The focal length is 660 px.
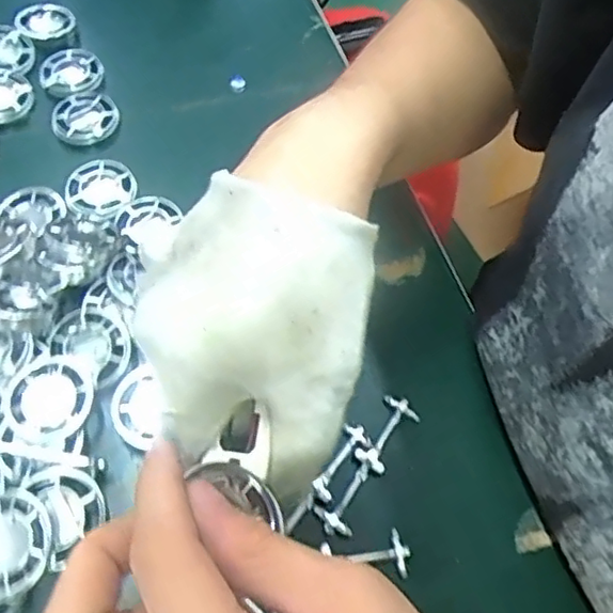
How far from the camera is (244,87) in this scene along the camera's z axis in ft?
1.417

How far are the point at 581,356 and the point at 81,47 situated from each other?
0.370 metres

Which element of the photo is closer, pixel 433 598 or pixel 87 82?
pixel 433 598

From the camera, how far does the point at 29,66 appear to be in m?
0.417

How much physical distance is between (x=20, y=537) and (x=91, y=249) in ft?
0.449

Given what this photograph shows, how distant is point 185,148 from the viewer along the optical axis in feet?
1.403

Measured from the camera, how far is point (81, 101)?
405mm

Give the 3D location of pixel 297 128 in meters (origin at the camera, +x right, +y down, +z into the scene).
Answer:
(-0.004, -0.068, 0.246)

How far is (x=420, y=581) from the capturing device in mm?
294

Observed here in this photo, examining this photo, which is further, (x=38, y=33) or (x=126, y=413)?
(x=38, y=33)

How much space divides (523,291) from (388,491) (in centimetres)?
11.1

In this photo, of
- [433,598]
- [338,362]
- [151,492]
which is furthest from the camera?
[433,598]

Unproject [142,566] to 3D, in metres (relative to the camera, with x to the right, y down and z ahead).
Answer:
(-0.042, 0.066, 0.171)

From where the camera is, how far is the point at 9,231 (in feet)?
1.101

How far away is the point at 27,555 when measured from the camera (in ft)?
0.857

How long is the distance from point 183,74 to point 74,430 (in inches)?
10.13

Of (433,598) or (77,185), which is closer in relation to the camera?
(433,598)

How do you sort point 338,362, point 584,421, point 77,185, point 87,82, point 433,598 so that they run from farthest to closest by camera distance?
point 87,82 → point 77,185 → point 433,598 → point 584,421 → point 338,362

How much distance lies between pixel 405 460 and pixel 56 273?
19.2 centimetres

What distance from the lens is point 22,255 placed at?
32.7 centimetres

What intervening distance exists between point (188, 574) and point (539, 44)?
27.8 cm

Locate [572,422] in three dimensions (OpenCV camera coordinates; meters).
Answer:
(0.103, 0.044, 0.261)

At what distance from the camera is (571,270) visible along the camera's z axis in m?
0.251
